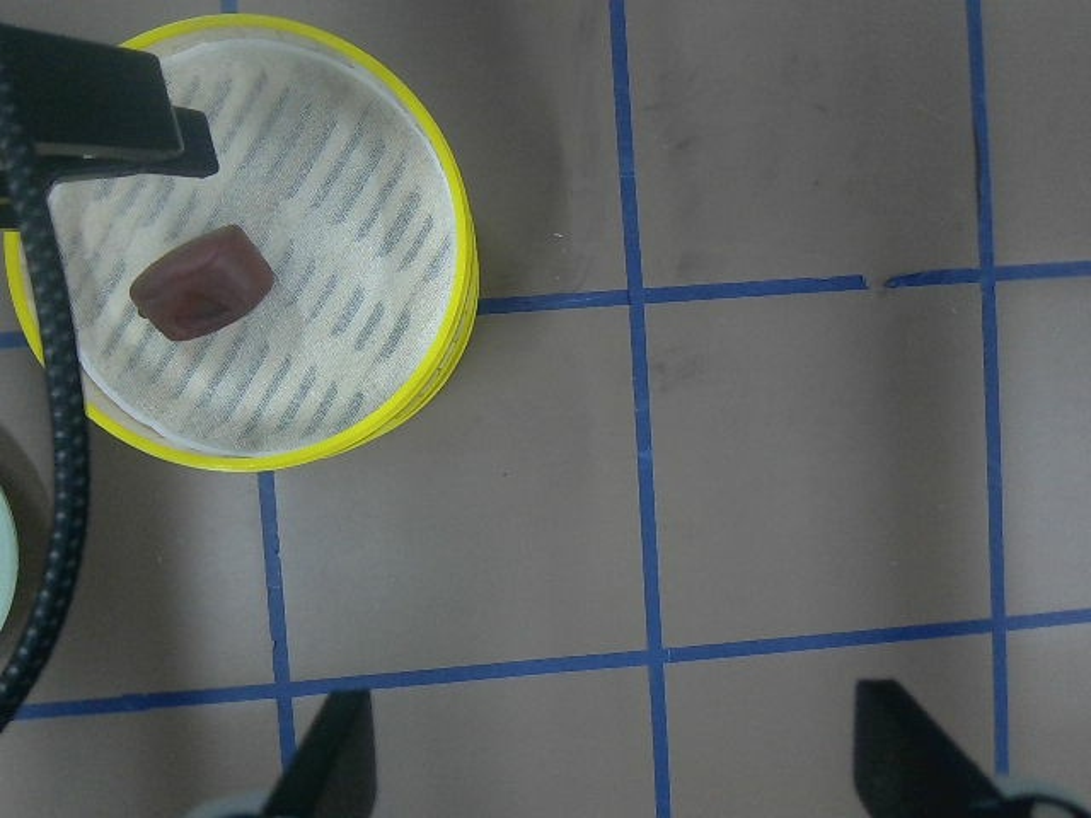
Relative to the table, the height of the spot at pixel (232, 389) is 8.6 centimeters.
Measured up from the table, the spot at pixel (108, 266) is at 8.6 centimeters.
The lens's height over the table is 50.7 centimeters.
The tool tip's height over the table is 35.2 centimeters.
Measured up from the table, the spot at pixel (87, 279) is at 8.6 centimeters.
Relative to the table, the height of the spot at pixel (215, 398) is 8.6 centimeters.
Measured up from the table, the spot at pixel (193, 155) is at 23.9 centimeters.
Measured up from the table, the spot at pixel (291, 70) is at 9.0 centimeters.
